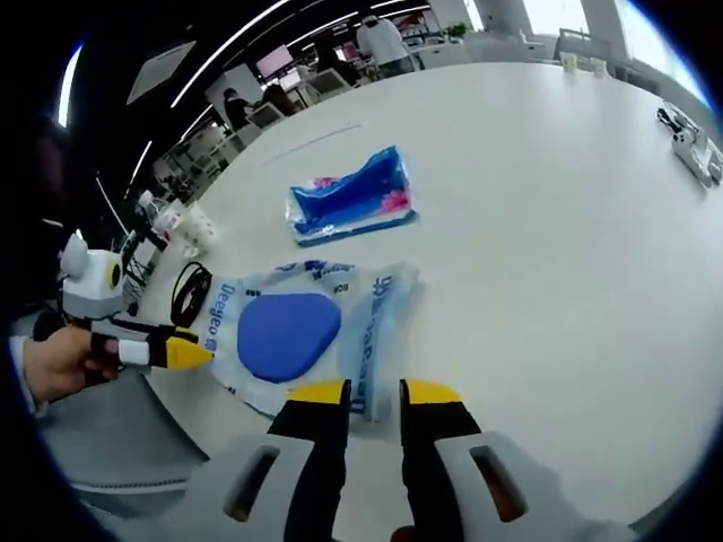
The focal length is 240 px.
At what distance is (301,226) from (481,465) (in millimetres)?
248

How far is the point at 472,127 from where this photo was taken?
0.267 metres

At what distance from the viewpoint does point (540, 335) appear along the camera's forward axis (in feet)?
0.367

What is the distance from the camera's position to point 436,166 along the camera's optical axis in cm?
23.7

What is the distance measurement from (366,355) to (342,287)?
0.208 ft

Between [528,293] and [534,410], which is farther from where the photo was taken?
[528,293]

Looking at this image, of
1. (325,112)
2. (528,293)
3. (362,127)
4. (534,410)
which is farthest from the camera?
(325,112)

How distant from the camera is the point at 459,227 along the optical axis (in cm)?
17.9

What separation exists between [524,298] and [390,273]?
0.301 feet

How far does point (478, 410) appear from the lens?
0.344 feet

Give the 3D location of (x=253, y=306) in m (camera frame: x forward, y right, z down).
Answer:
(0.205, -0.113, 0.030)

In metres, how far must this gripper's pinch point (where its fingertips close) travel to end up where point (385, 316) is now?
0.032

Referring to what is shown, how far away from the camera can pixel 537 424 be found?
8.6cm

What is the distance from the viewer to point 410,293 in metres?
0.164

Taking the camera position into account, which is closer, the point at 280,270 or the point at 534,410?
the point at 534,410

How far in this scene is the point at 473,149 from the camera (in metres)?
0.233

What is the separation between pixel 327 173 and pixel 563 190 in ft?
1.000

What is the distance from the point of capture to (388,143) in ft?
1.023

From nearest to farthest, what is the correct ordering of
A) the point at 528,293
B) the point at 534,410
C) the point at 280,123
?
the point at 534,410 → the point at 528,293 → the point at 280,123

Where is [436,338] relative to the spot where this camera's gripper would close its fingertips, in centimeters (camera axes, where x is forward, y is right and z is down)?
(1.1, 2.8, -1.7)

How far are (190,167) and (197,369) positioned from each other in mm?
6230

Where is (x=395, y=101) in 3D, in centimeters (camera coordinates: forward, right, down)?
(45.6, 5.5, -41.5)

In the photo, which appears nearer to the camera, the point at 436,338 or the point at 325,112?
the point at 436,338

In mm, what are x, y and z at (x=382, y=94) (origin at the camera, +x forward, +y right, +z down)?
(549, 28, -528)

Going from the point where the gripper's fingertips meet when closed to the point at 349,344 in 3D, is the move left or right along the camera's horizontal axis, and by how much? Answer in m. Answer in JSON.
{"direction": "left", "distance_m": 0.026}

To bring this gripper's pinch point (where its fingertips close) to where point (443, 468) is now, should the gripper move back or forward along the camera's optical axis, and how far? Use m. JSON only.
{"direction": "back", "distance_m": 0.079}

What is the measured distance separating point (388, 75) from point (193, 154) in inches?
194.03
